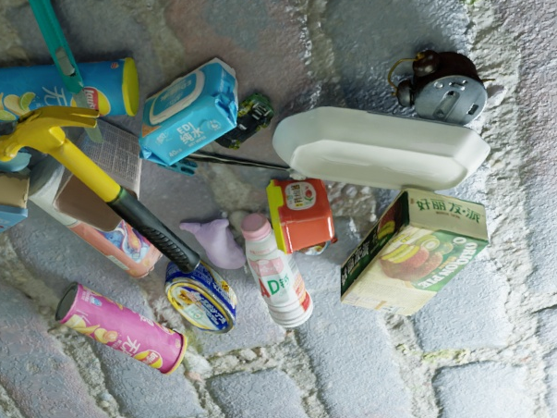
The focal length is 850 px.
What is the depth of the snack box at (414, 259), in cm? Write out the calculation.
Opposite edges: (356, 306), (463, 199)
Actual size across the view: about 20.8 cm
Size in pixels = sqrt((463 - 356)^2 + (306 - 199)^2) = 151 px
Depth = focal length * actual size / size in pixels = 850 * 20.8 / 151 = 117.1 cm
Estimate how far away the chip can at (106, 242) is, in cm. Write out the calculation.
Opposite edges: (31, 170), (153, 268)
Actual size across the view: about 22.1 cm
Size in pixels = sqrt((153 - 31)^2 + (268 - 170)^2) = 156 px
Depth = focal length * actual size / size in pixels = 850 * 22.1 / 156 = 120.4 cm
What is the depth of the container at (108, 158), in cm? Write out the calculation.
Opposite edges: (124, 129), (81, 221)
Actual size across the view: about 13.2 cm
Size in pixels = sqrt((124 - 81)^2 + (221 - 129)^2) = 102 px
Depth = focal length * actual size / size in pixels = 850 * 13.2 / 102 = 110.0 cm
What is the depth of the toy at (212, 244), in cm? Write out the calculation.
Opposite edges: (195, 222), (237, 269)
Actual size across the view: about 9.2 cm
Size in pixels = sqrt((237 - 195)^2 + (269 - 222)^2) = 63 px
Depth = focal length * actual size / size in pixels = 850 * 9.2 / 63 = 124.1 cm
